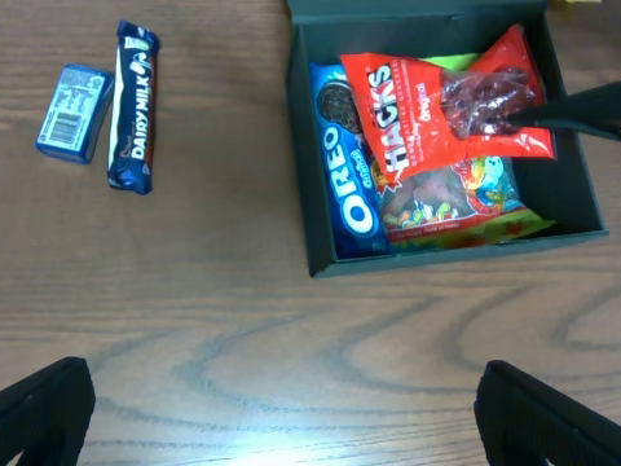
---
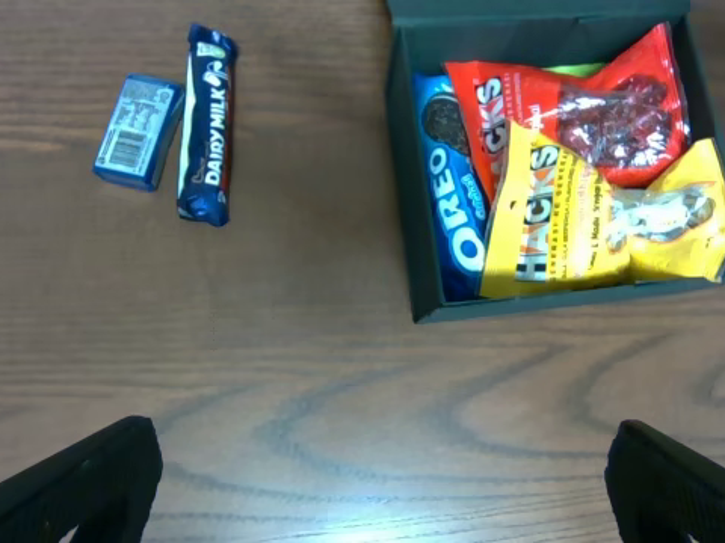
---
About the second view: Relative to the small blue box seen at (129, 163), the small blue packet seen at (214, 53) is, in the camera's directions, 5.1 cm to the right, 8.4 cm up and 2.0 cm forward.
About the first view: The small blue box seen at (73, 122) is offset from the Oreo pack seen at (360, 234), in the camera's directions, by 22.6 cm to the left, 9.0 cm up and 2.3 cm forward.
